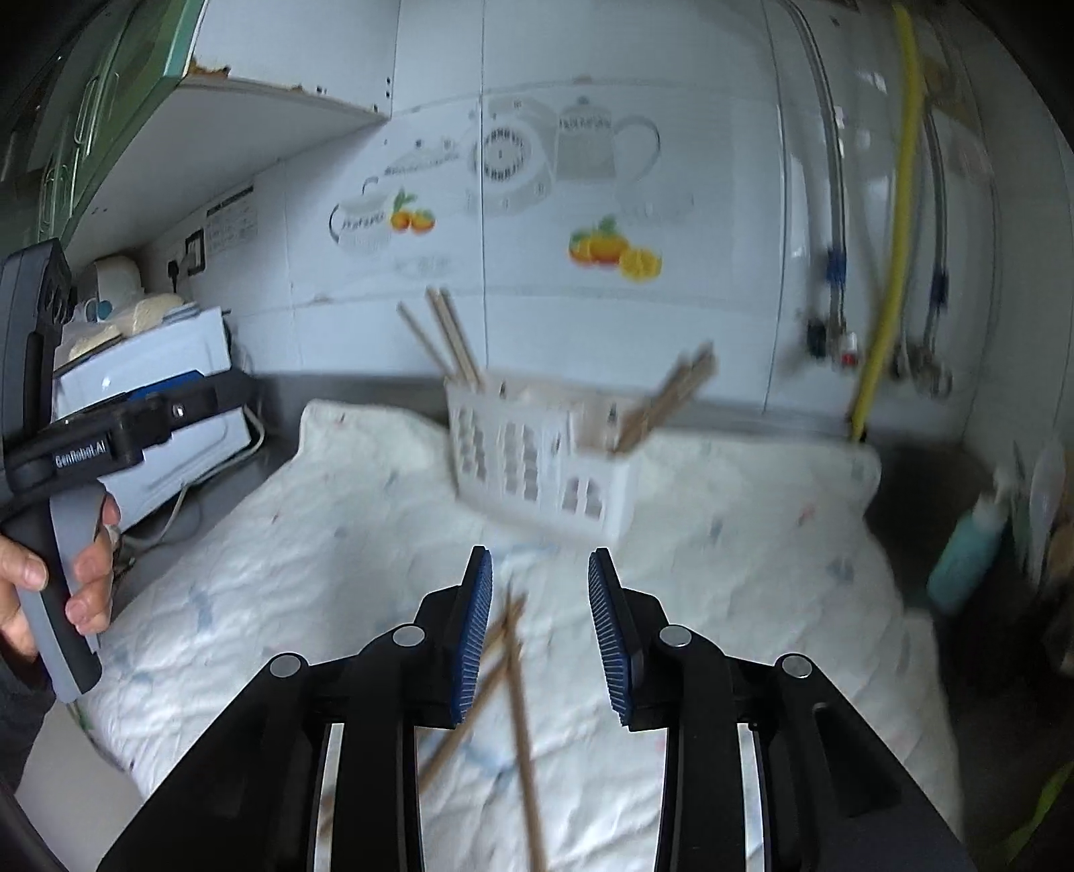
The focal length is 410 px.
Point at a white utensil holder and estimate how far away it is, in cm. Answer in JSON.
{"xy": [531, 443], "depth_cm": 36.0}
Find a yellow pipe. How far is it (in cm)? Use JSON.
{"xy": [881, 337], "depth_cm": 31.6}
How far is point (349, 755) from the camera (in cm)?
4.4
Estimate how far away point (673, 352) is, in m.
0.42
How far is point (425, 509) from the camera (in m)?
0.45
